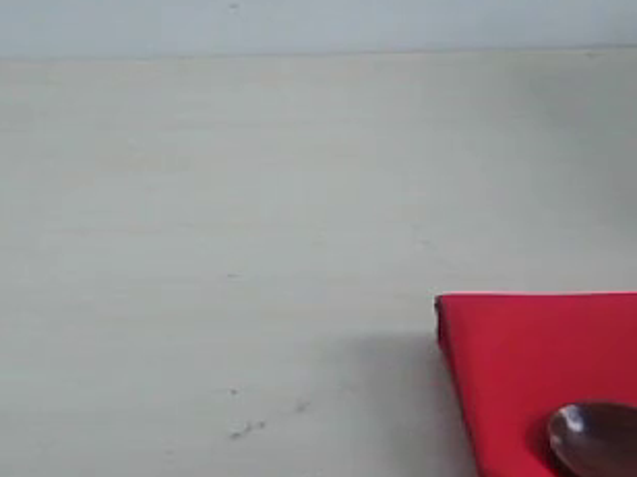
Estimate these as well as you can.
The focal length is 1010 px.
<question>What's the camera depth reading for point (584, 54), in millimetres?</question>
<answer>706 mm or so.</answer>
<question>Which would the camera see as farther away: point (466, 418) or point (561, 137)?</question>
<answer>The more distant is point (561, 137).</answer>
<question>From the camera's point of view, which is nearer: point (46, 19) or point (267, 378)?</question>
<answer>Point (267, 378).</answer>
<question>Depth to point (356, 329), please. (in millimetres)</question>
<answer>Close to 439 mm.</answer>
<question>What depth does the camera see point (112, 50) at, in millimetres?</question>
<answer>Point (112, 50) sits about 695 mm away.</answer>
